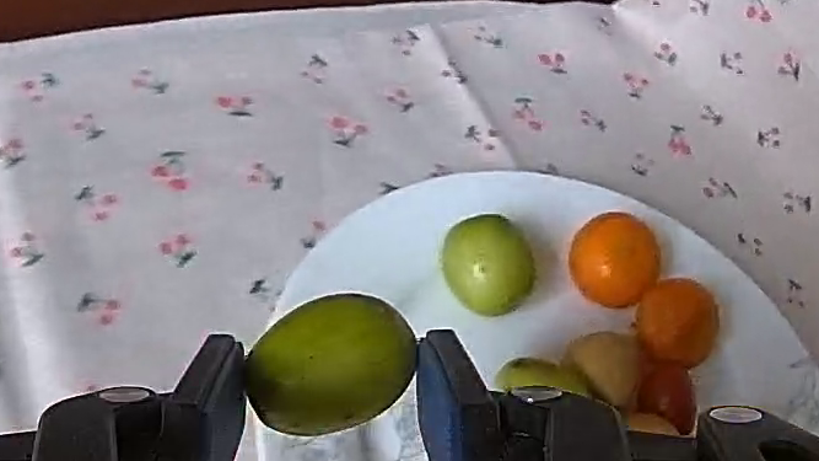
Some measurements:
Question: If you nudge a selection box from the green fruit located at (483, 258) to the orange located at (613, 252) on this image using arrow keys, do you press left or right?
Answer: right

Question: Mirror the photo across its vertical centre line. From the green fruit located at (483, 258), which way is the orange located at (613, 252) now, left or right?
Answer: left

